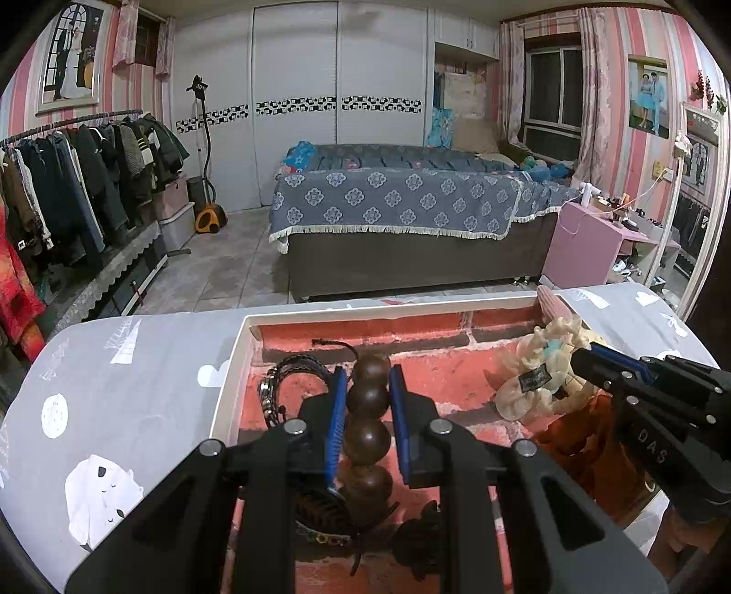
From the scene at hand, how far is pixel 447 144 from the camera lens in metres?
2.907

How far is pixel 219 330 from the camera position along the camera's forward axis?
267 mm

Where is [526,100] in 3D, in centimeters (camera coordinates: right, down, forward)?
(190.2, -236.7, 230.2)

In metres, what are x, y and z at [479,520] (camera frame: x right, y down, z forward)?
(0.024, 0.046, 0.041)

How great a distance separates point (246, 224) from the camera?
264.4cm

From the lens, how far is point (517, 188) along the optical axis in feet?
4.293

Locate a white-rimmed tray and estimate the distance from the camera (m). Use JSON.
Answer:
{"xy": [234, 366], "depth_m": 0.197}

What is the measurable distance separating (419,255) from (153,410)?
1406 millimetres

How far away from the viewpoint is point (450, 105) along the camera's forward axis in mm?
2729

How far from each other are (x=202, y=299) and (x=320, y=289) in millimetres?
823

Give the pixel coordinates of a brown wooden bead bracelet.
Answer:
(367, 434)

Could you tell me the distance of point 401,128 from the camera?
2800 millimetres

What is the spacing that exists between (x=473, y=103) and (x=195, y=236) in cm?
360.5

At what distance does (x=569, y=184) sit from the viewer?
182.9cm

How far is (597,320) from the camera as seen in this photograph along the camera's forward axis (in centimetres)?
27.3

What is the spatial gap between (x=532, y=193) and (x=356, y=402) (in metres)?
1.688

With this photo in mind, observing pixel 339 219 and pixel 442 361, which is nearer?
pixel 442 361

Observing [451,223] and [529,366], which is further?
[451,223]

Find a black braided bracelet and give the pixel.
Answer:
(292,369)
